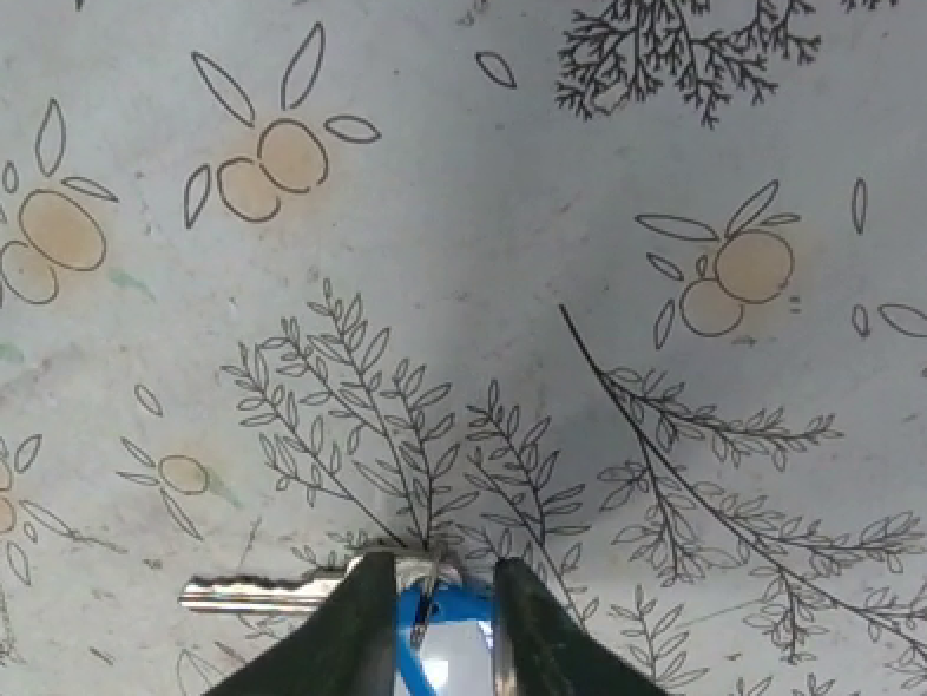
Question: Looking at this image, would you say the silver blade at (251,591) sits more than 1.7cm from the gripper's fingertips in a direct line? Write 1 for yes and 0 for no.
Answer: 1

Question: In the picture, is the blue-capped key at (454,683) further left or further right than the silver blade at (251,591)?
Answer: right

